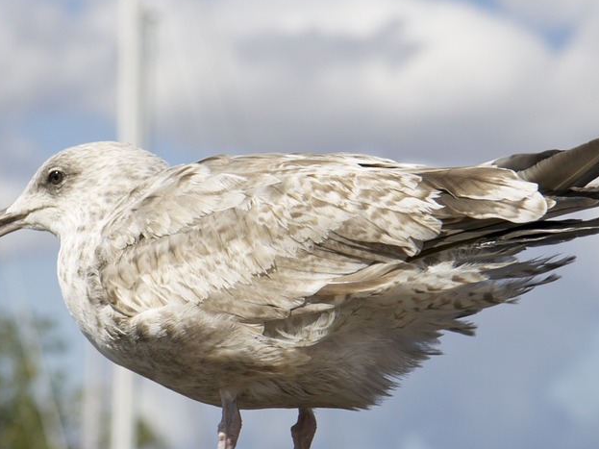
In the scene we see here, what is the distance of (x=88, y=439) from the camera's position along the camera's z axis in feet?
105

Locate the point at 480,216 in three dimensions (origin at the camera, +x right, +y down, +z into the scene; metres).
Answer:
(0.57, -0.02, 4.41)

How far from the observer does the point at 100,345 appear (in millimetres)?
4717

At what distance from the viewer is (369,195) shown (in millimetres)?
4559

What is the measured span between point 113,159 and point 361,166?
1.00 m

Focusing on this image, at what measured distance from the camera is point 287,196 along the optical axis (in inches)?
181

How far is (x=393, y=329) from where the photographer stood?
4.62 m

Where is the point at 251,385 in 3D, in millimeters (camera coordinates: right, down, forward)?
(-161, 539, 4586)

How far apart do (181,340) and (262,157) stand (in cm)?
79

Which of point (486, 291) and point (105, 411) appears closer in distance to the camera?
point (486, 291)

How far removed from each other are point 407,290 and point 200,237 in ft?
2.34

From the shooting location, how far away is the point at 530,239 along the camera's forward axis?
4.51 meters

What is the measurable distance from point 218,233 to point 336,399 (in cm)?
71

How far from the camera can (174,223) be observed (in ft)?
15.2

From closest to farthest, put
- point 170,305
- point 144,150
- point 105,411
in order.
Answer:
1. point 170,305
2. point 144,150
3. point 105,411

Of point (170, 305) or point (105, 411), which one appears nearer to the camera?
point (170, 305)

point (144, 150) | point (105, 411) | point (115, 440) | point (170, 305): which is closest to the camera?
point (170, 305)

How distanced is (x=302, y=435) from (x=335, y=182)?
0.94 m

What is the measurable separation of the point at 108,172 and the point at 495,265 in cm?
150

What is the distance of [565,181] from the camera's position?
450 centimetres

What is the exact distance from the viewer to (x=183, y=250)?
4584 millimetres

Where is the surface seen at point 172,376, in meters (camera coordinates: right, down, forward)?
(-0.43, 0.51, 4.60)

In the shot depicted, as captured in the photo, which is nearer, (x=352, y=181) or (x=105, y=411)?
(x=352, y=181)
